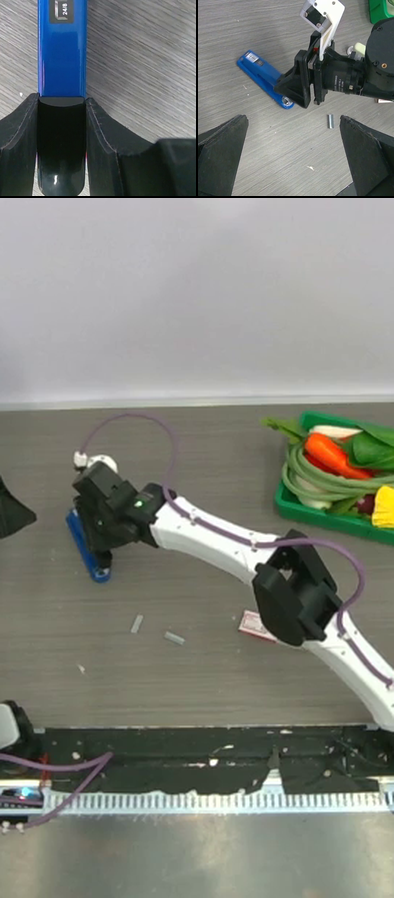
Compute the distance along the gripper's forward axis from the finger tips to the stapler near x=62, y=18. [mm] Looks like 20 millimeters.
